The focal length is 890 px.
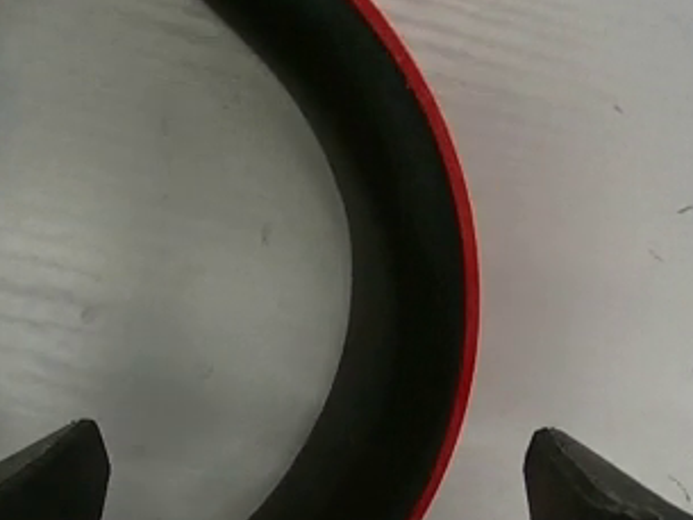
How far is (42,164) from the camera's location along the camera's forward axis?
6.83 inches

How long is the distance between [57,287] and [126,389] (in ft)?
0.083

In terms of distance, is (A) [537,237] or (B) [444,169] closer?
(B) [444,169]

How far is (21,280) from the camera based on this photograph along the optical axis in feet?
0.584

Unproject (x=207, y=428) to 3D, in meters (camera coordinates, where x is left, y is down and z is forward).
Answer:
(0.030, 0.036, 0.188)

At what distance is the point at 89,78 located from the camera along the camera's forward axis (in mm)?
171

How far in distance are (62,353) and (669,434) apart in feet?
0.438

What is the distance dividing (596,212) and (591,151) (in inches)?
0.49

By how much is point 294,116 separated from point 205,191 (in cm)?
2.3

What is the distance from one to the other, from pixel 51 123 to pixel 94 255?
0.026m

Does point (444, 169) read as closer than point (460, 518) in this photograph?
Yes

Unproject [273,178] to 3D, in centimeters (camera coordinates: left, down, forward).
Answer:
(1.4, -1.6, 17.7)

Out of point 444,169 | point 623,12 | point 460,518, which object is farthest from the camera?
point 460,518

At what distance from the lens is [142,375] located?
0.605 ft

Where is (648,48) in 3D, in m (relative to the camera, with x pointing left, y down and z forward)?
(-0.059, -0.041, 0.177)

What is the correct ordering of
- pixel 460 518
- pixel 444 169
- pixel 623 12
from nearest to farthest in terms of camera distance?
1. pixel 444 169
2. pixel 623 12
3. pixel 460 518

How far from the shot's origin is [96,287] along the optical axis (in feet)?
0.589

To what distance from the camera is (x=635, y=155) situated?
18.2cm

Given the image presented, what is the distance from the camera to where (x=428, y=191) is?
15.4 cm

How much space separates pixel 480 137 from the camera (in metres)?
0.179

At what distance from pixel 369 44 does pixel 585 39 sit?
53 millimetres

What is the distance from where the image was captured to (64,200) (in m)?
0.175
